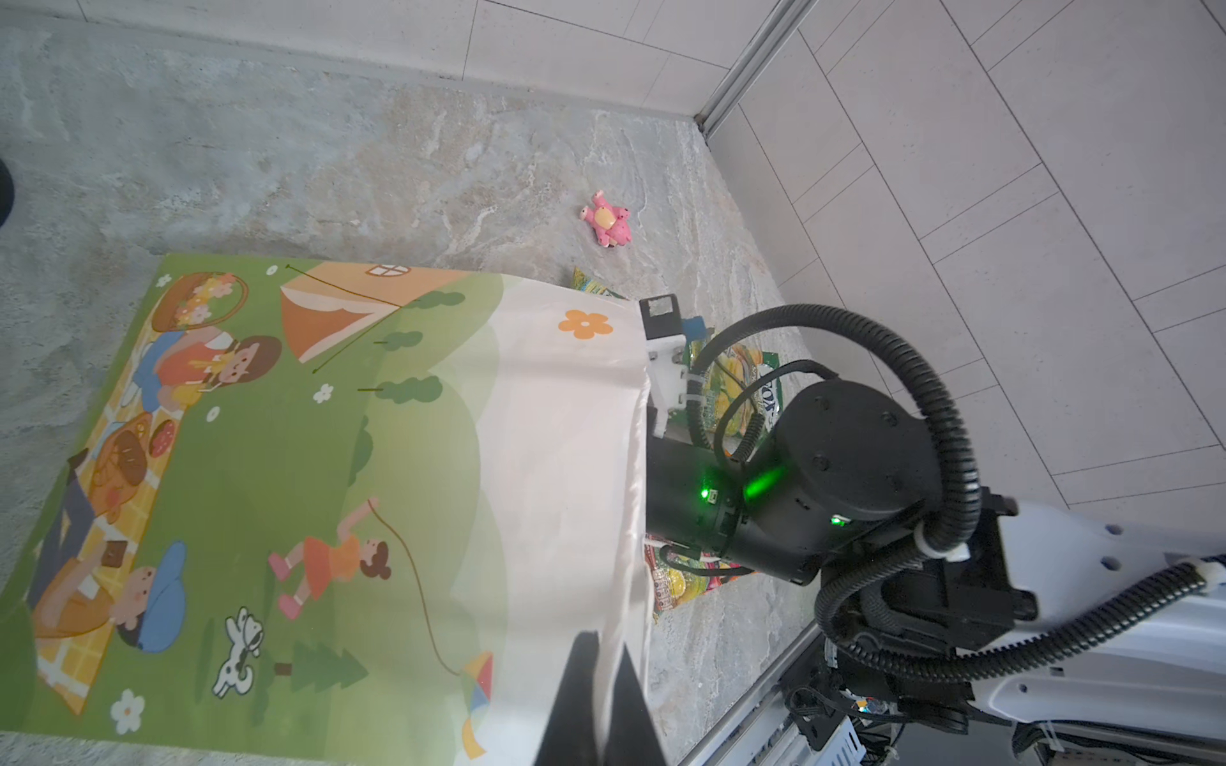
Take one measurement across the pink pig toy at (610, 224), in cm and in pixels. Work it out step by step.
True size ≈ 6.1 cm
Edge pixels: (590, 208), (630, 240)
Apparent size = √((630 − 590)² + (240 − 208)²) = 51 px
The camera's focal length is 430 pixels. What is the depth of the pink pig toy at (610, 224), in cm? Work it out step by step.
Distance = focal length × true size ÷ apparent size = 430 × 6.1 ÷ 51 = 51.4 cm
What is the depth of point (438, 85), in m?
0.488
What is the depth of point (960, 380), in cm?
59.3
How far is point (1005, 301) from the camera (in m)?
0.541
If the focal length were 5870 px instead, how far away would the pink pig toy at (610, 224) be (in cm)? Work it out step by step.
Distance = focal length × true size ÷ apparent size = 5870 × 6.1 ÷ 51 = 702.1 cm
